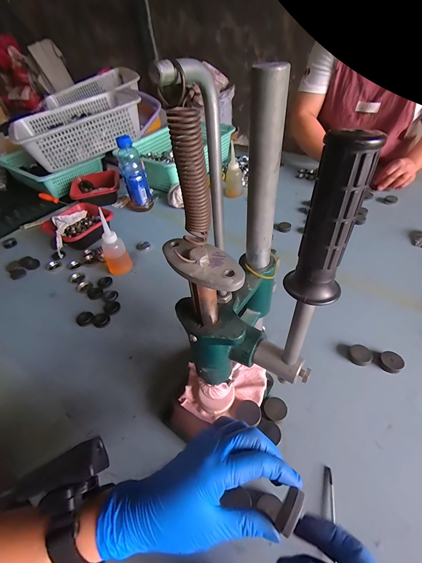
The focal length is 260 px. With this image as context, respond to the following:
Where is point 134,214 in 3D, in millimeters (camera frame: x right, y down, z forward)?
(-243, -214, 822)

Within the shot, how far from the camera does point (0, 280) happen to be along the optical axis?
26.23 inches

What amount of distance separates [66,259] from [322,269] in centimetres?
69.7

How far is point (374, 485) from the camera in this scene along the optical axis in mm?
316

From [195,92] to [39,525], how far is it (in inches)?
97.11

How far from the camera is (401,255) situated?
0.604m

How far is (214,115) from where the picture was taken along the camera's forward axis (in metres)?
0.150

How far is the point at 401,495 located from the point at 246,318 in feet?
0.906

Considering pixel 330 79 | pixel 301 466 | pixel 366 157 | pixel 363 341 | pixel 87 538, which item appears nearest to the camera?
pixel 366 157

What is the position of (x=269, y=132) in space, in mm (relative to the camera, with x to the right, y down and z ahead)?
(46, -117, 204)

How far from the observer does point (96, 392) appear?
1.421ft

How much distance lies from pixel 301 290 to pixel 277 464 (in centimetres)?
15.1

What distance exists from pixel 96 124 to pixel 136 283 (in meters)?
0.570

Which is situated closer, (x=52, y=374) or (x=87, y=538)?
(x=87, y=538)

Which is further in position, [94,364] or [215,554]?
[94,364]

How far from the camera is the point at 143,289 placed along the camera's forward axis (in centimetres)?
60.6

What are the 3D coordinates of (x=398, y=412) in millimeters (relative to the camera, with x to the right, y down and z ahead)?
(269, 187, 372)

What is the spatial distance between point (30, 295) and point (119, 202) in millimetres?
421

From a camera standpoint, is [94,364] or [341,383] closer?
[341,383]

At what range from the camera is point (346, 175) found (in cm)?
13.0

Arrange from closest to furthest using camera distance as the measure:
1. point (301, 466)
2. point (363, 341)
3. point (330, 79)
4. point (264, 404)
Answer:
point (301, 466) < point (264, 404) < point (363, 341) < point (330, 79)

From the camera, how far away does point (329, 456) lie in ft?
1.107

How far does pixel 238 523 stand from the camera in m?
0.207
